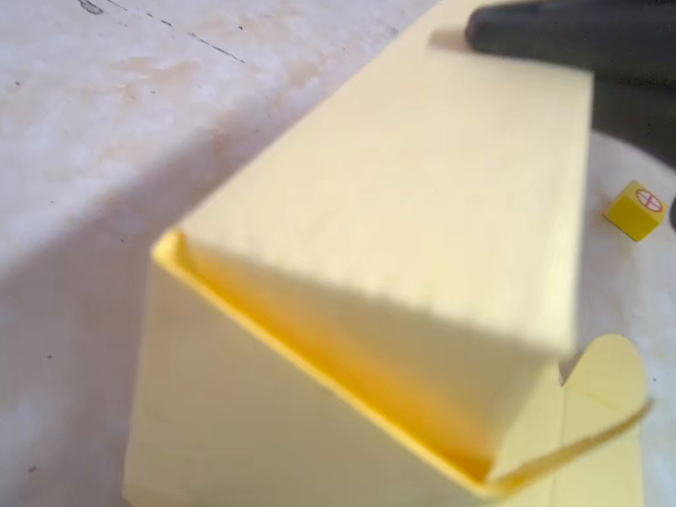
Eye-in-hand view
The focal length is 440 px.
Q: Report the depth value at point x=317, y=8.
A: approx. 38.0 cm
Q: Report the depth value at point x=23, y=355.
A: approx. 15.4 cm
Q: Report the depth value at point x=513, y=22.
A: approx. 8.6 cm
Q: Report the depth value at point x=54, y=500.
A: approx. 13.2 cm
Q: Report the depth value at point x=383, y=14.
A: approx. 41.2 cm
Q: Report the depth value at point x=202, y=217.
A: approx. 4.7 cm
